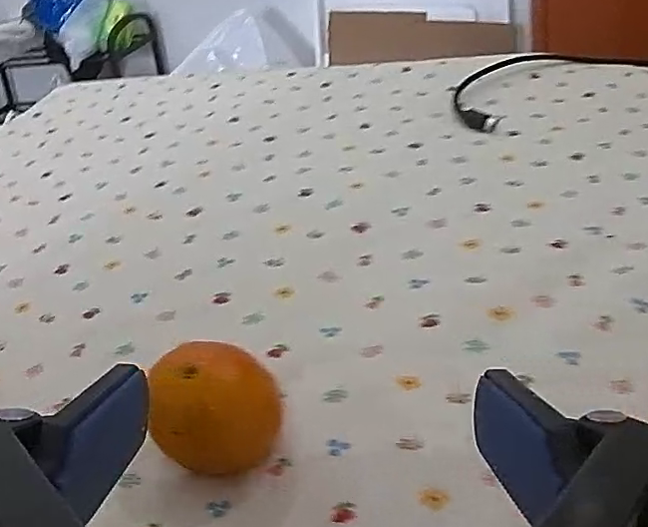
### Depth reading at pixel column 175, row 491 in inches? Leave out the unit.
8.8

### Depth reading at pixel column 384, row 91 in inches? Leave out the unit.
19.2

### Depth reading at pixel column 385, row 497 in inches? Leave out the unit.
8.3

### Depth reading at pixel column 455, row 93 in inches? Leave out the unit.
18.0

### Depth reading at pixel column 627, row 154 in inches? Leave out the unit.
14.6

